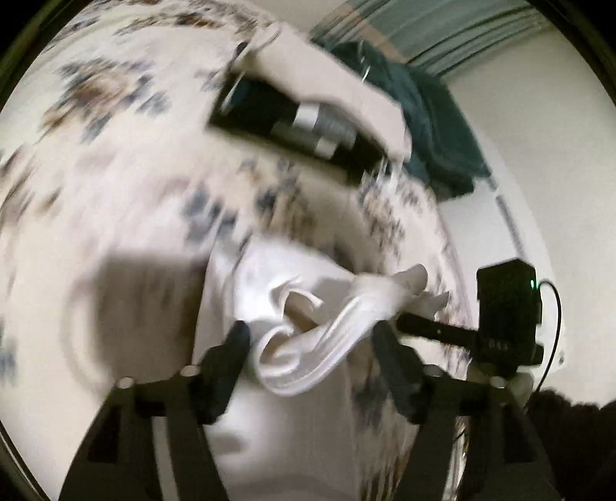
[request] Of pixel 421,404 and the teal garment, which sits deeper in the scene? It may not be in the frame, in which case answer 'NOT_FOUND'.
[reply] The teal garment, by depth.
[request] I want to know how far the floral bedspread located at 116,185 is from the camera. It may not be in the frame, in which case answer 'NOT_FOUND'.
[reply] Its depth is about 17.5 cm.
